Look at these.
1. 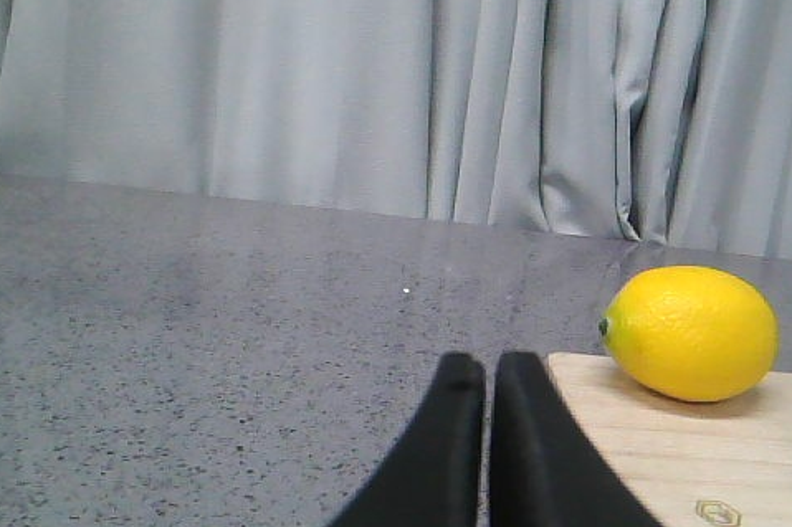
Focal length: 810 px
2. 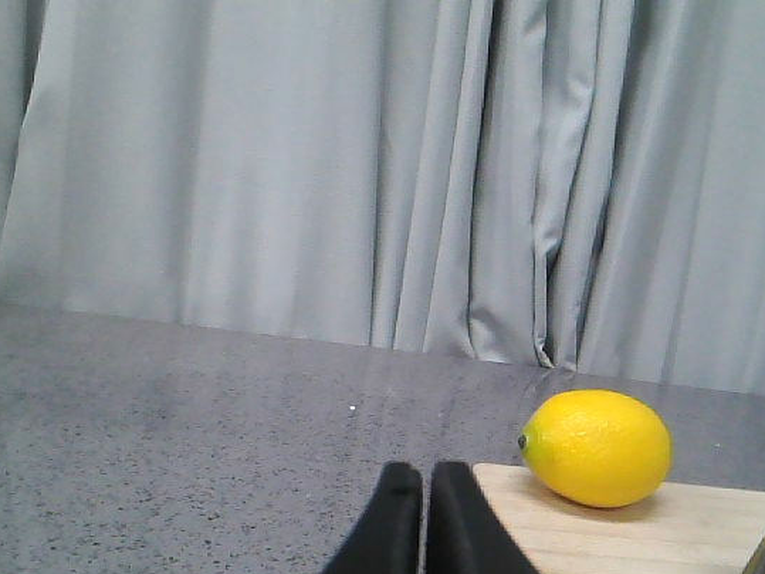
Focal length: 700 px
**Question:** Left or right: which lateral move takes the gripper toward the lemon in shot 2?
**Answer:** right

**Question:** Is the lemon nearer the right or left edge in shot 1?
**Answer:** right

